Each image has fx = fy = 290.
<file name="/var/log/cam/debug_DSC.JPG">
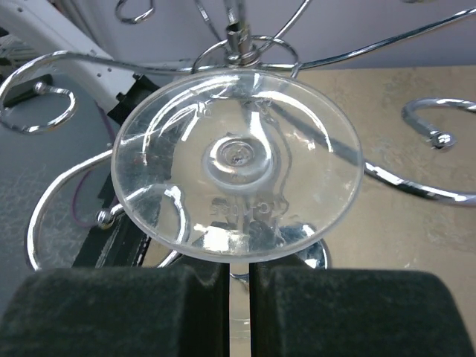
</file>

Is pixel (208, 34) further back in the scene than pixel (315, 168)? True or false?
True
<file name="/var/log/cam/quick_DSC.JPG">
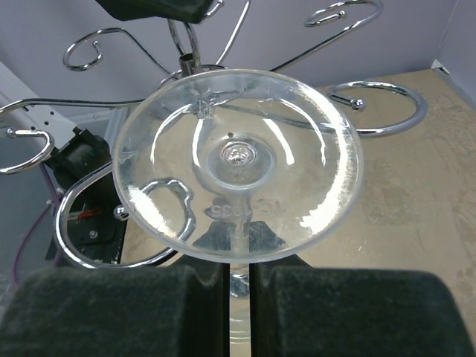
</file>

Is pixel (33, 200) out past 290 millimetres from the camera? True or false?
True
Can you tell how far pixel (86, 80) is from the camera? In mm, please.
687
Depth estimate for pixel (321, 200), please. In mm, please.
74
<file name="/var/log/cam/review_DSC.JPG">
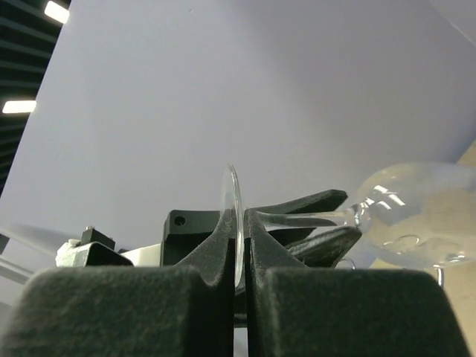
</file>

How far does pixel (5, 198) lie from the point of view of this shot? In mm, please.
746
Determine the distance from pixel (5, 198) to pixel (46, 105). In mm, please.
282
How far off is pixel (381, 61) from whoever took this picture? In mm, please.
648
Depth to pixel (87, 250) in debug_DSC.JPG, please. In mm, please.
470
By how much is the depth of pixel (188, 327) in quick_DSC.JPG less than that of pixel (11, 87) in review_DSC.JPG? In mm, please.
2234
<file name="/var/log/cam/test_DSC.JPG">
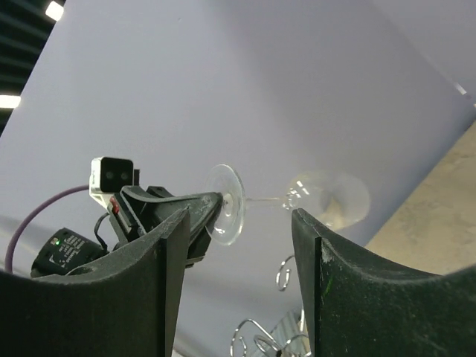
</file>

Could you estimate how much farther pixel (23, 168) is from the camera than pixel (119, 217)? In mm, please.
431
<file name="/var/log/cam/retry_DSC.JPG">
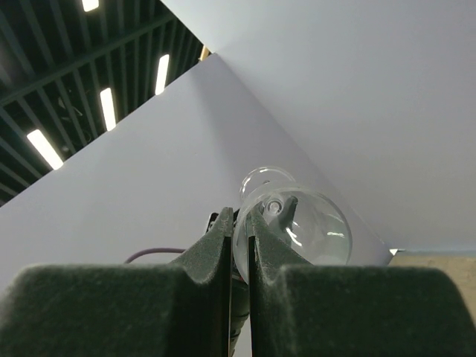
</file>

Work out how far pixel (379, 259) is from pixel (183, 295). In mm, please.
1114
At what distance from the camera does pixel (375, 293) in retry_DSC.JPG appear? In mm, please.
33
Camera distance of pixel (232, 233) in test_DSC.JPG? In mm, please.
235
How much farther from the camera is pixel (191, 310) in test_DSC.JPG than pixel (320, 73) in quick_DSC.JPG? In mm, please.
134
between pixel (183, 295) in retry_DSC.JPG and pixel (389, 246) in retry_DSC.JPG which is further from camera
pixel (389, 246) in retry_DSC.JPG
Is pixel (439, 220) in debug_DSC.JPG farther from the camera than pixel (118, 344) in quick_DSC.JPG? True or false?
True
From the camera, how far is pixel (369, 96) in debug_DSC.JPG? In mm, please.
565
